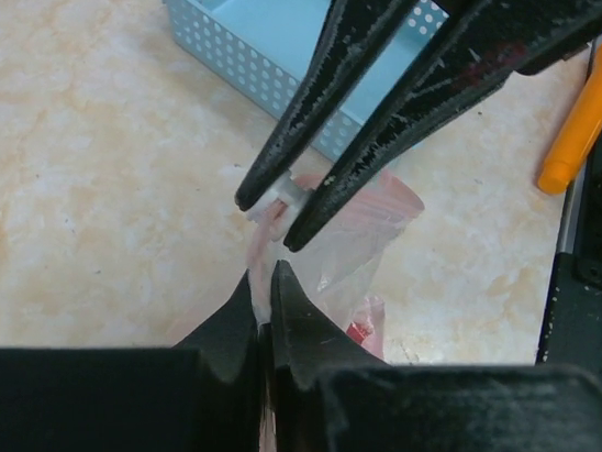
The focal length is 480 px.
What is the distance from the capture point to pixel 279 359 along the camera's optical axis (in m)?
0.078

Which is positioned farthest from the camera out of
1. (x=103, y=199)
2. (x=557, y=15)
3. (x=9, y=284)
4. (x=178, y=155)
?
(x=178, y=155)

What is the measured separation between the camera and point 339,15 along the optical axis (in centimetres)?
8.8

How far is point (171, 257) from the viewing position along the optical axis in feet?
1.308

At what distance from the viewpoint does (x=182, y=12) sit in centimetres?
43.6

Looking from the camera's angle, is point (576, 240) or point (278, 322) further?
point (576, 240)

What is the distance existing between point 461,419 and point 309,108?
7.6 cm

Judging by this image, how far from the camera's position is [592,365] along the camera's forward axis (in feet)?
1.352

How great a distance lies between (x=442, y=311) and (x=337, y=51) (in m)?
0.360

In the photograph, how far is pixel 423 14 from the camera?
1.676 feet

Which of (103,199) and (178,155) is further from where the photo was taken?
(178,155)

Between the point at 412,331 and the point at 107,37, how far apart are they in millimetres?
424

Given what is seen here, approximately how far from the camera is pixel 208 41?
1.462 ft

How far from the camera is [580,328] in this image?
0.425 metres

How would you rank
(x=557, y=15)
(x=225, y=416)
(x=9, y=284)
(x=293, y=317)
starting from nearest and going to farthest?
(x=225, y=416) → (x=557, y=15) → (x=293, y=317) → (x=9, y=284)

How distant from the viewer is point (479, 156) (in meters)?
0.491

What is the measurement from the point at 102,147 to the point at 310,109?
38.7 centimetres

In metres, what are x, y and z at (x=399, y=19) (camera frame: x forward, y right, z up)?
(0.086, 0.018, 0.038)

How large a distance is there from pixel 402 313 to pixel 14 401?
0.397m

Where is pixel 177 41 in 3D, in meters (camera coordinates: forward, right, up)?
(0.490, -0.132, 0.196)

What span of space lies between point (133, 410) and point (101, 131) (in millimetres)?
457

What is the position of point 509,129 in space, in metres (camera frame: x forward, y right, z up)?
(0.512, 0.219, 0.103)

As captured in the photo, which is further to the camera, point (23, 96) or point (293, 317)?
point (23, 96)
